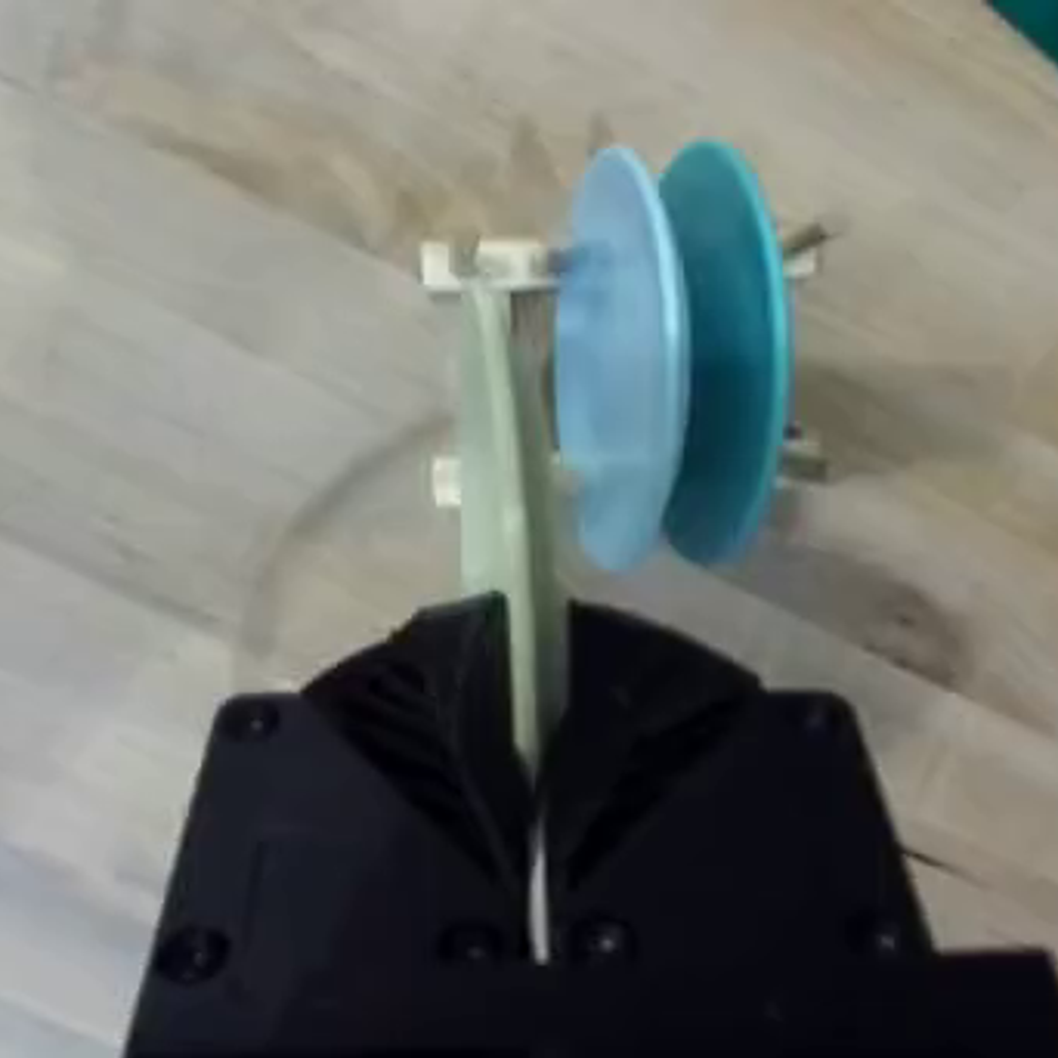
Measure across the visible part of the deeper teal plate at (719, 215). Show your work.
Real size ≈ 10.1 cm
Edge pixels: (725, 146), (729, 558)
Size in pixels = √((729 - 725)² + (558 - 146)²) = 412 px
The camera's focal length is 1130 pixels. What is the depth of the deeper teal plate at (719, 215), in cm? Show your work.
Depth = focal length · real size / size in pixels = 1130 · 10.1 / 412 = 27.7 cm
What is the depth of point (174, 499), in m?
0.37
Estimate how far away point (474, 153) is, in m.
0.37
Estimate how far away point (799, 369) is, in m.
0.38
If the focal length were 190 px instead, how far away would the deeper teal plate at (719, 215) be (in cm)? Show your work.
Depth = focal length · real size / size in pixels = 190 · 10.1 / 412 = 4.7 cm
